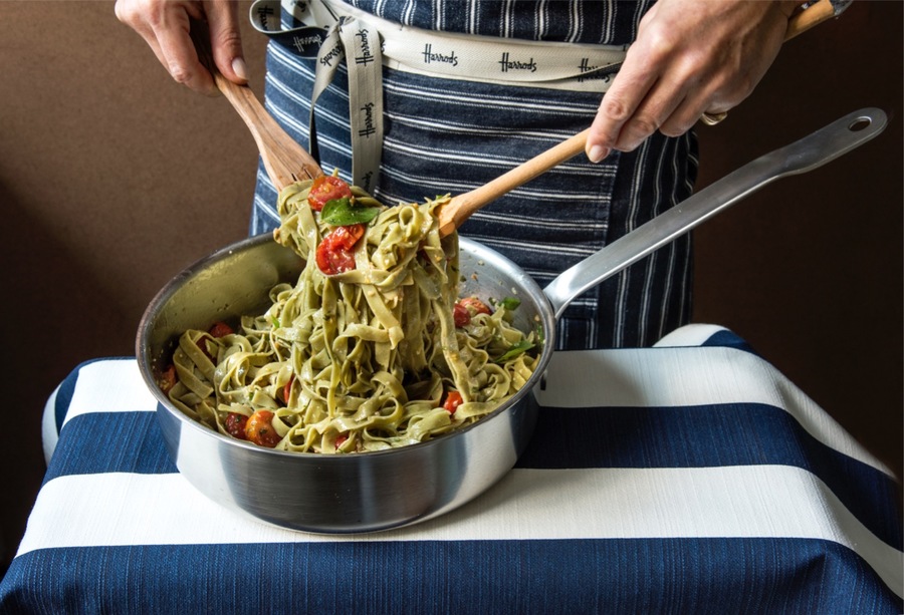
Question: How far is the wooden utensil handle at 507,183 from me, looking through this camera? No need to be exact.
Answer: 87 centimetres.

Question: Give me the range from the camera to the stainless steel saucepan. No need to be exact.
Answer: 80 centimetres.

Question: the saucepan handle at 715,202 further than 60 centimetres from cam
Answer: Yep.

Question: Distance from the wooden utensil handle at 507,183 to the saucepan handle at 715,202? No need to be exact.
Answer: 15 centimetres.

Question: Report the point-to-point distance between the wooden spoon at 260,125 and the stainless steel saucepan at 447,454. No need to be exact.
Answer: 29 centimetres.

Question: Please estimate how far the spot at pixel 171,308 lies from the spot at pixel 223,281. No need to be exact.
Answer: 5 centimetres.

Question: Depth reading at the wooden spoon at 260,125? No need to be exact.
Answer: 95 centimetres.

